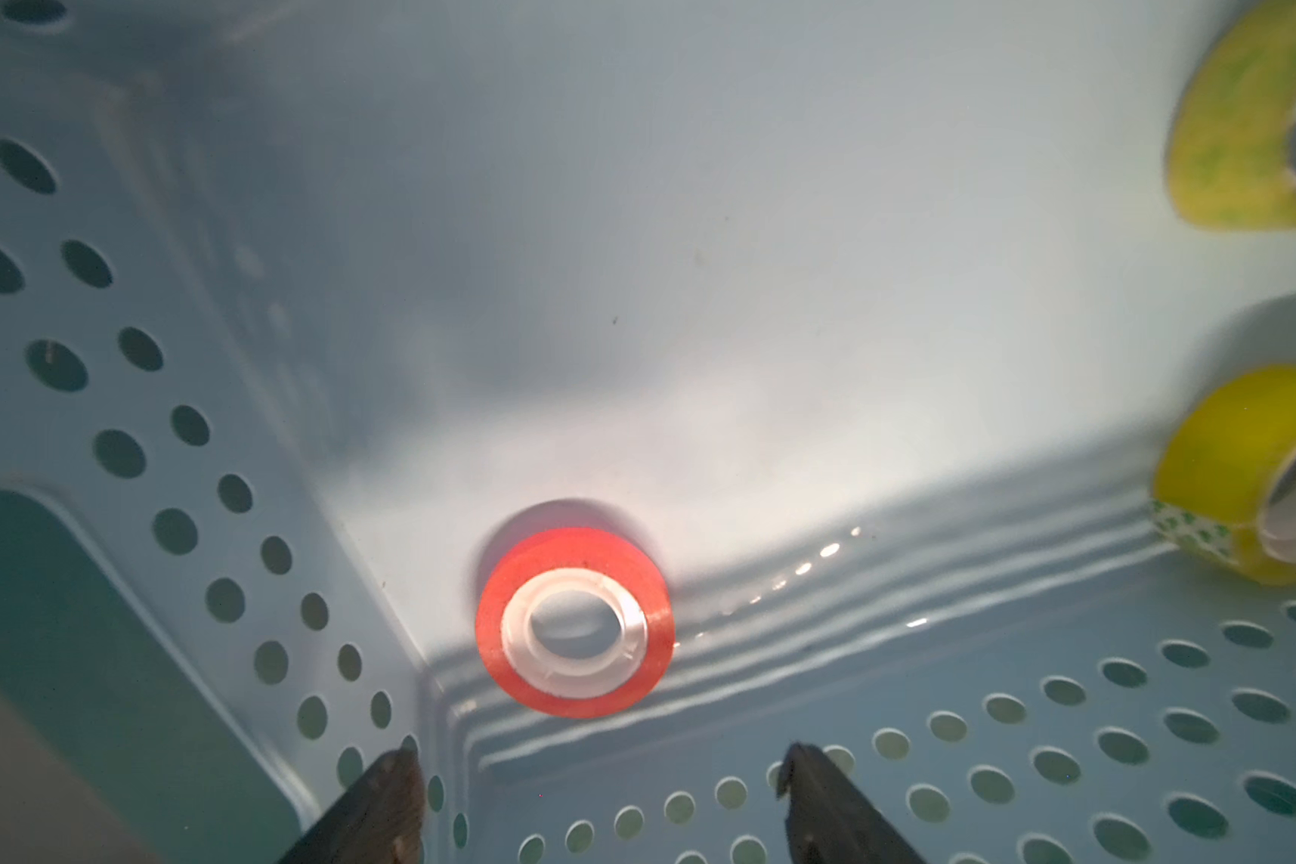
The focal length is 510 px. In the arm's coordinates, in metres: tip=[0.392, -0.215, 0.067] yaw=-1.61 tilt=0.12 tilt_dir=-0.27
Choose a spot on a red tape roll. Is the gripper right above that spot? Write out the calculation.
Red tape roll: at (577, 547)
Where the gripper would land: (603, 597)
Offset right in the picture ≈ -0.007 m
Offset up in the picture ≈ 0.014 m
Picture right, in the arm's axes = (cos(yaw), sin(yaw)) = (cos(-1.61), sin(-1.61)) = (-0.039, -0.999)
Picture up, in the arm's axes = (-sin(yaw), cos(yaw)) = (0.999, -0.039)
Move = offset right × picture right + offset up × picture up = -0.007 × (-0.039, -0.999) + 0.014 × (0.999, -0.039) = (0.014, 0.006) m
Target = tip + move = (0.392, -0.215) + (0.014, 0.006) = (0.406, -0.209) m
Distance to move = √(0.014² + 0.006²) = 0.015 m
Lined up (within 0.02 m)? 0.015 < 0.02, so yes
